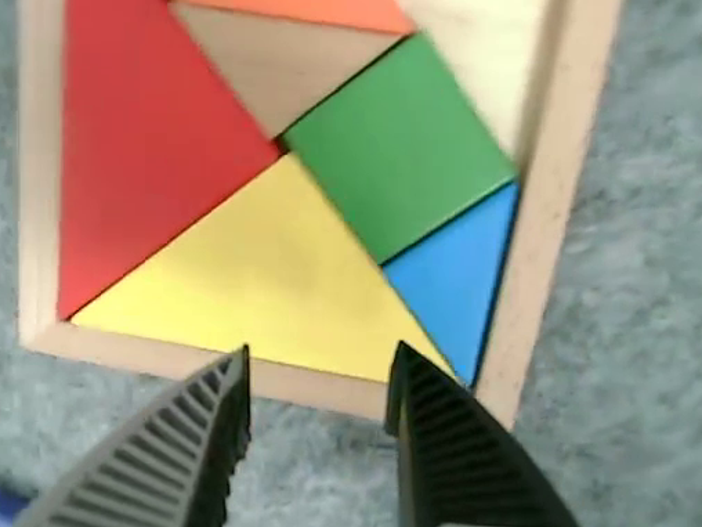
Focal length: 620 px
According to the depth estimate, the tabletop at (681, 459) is 15.9 centimetres from the camera.
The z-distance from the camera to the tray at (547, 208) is 13.8 centimetres.
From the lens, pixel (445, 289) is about 14.5 centimetres away.
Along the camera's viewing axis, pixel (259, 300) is 14.5 centimetres out.
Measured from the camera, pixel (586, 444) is 15.9 centimetres away.
